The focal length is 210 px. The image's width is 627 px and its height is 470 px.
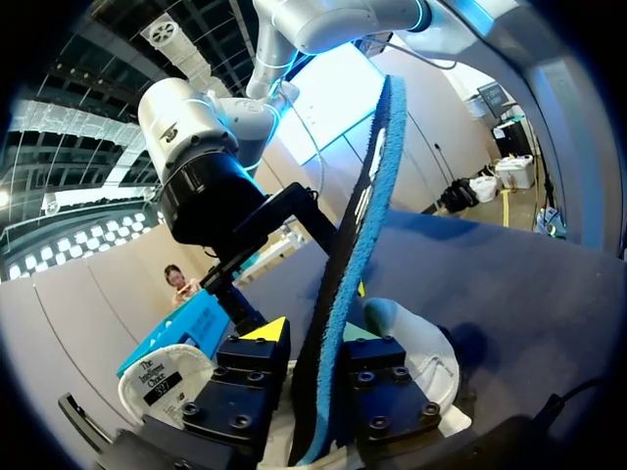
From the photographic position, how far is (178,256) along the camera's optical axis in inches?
91.20

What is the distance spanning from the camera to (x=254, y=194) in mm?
148

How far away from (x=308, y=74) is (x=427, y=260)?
168.0 cm

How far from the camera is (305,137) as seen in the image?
5.245 feet

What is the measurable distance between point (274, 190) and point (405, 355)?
2.209 metres

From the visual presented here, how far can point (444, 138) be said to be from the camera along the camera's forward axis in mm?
1790

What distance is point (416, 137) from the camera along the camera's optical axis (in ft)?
6.048

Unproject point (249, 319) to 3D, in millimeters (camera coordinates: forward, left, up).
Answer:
(169, 56, -71)

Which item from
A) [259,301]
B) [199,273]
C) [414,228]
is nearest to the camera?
[414,228]

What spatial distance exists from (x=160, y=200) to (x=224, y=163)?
0.053 metres

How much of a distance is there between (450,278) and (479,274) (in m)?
0.043

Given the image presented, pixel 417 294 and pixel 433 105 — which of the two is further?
pixel 433 105

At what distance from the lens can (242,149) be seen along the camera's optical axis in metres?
0.279

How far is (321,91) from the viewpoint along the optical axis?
1326 millimetres

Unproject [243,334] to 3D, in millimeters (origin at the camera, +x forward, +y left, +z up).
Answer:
(164, 61, -84)

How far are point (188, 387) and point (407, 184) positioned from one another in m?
2.321

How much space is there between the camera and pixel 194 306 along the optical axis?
0.513 m

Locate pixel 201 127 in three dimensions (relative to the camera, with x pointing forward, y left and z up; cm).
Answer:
(16.1, 10.9, 11.0)

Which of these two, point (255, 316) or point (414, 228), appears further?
point (414, 228)

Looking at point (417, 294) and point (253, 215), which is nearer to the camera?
point (253, 215)

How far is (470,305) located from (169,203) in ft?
0.925

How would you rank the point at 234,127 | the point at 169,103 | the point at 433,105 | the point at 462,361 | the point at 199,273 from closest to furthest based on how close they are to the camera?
the point at 462,361 < the point at 169,103 < the point at 234,127 < the point at 433,105 < the point at 199,273

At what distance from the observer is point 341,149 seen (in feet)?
6.275
